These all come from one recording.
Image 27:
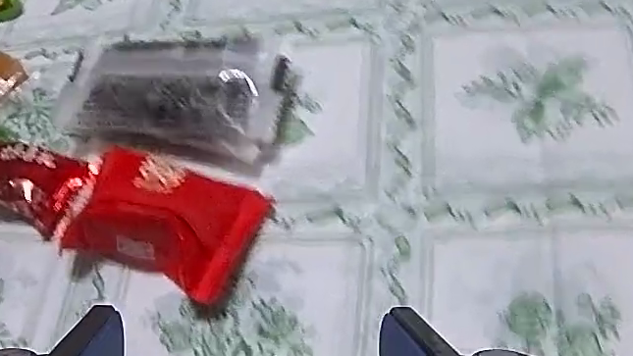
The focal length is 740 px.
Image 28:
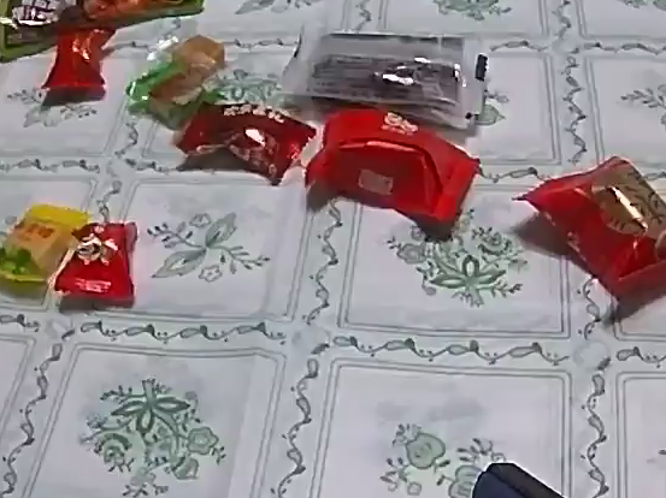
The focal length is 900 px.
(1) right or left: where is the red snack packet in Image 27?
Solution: left
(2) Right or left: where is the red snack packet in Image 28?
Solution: right
